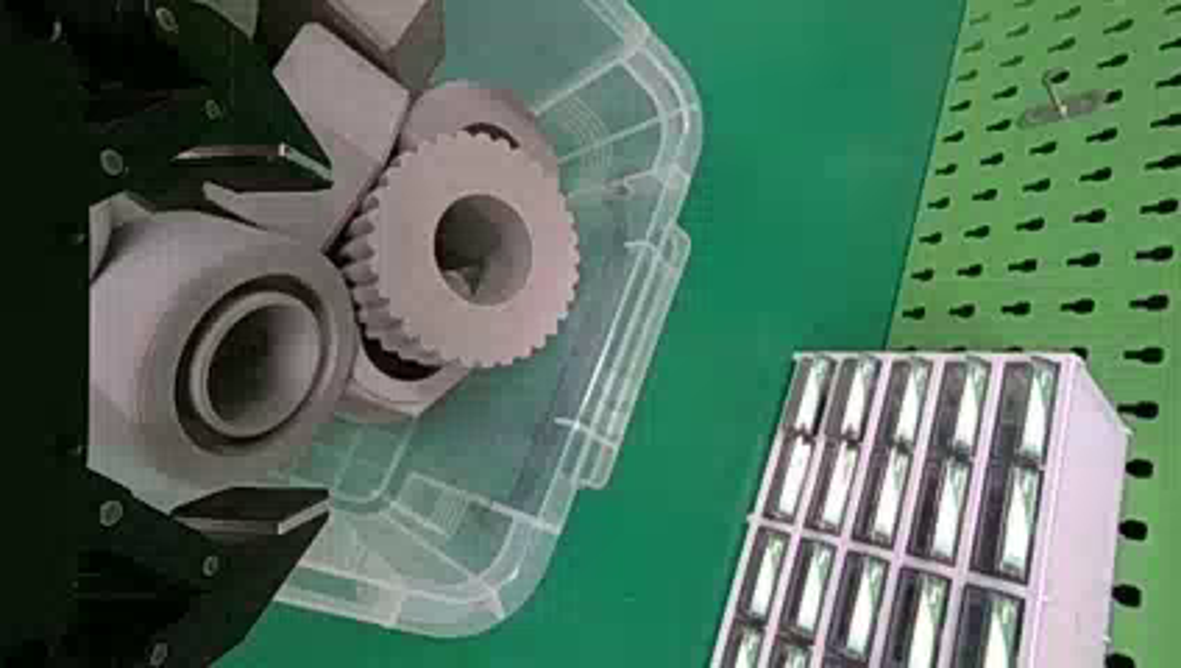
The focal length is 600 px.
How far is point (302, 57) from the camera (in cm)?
24.2
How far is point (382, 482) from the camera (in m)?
0.344
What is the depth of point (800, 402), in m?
0.538
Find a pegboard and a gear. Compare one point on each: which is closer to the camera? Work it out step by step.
Pegboard: at (1043, 263), depth ~ 59.9 cm
Gear: at (466, 221), depth ~ 30.1 cm
Compare the depths: 30.1 < 59.9
Answer: gear
